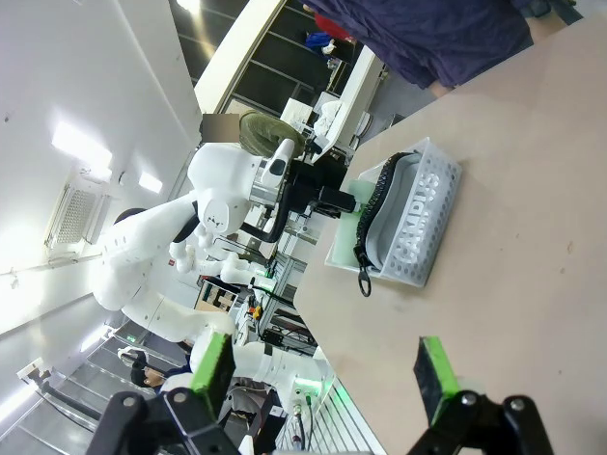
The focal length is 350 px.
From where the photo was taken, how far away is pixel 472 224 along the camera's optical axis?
0.410m

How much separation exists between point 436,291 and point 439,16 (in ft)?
1.445

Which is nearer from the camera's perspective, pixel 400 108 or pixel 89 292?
pixel 400 108

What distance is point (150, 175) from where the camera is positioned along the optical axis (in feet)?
12.919

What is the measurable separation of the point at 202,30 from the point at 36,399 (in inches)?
222.18

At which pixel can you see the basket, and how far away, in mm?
(428, 213), 464 mm

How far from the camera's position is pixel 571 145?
0.911ft

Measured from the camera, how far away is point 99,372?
3303 millimetres

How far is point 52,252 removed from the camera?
2.228 meters

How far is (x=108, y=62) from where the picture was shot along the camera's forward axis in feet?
6.734

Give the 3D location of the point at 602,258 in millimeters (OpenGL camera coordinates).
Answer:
(239, -24, -205)

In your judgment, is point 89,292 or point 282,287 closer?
point 282,287

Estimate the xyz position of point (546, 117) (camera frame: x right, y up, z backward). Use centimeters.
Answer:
(28.5, 13.1, -32.7)

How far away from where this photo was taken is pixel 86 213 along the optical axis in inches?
101.24

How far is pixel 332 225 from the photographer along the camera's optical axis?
3.592 feet

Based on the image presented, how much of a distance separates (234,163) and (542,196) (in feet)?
1.568

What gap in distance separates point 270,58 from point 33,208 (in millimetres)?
4658

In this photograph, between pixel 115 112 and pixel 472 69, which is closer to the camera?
pixel 472 69
